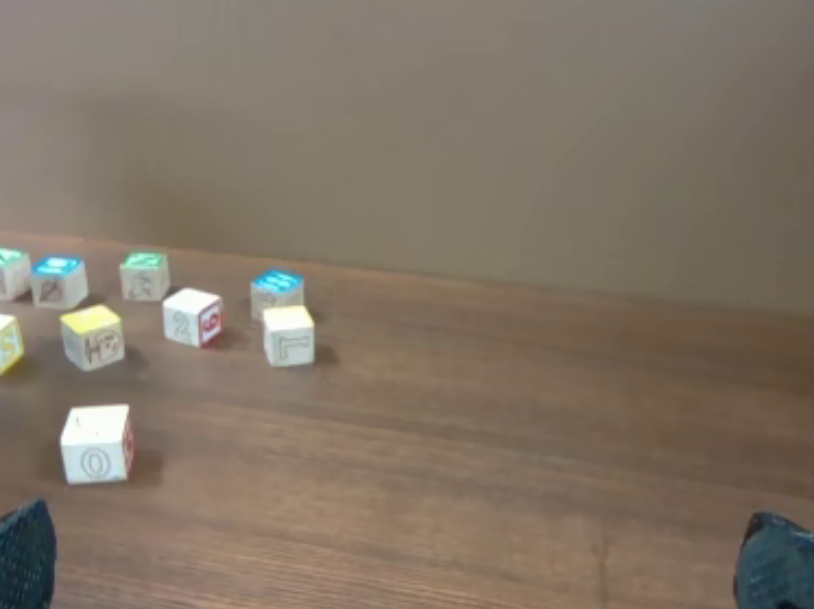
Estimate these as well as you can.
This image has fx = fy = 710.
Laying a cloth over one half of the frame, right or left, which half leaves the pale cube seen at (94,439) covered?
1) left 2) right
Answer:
1
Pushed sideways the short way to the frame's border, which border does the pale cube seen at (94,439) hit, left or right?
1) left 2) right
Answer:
1
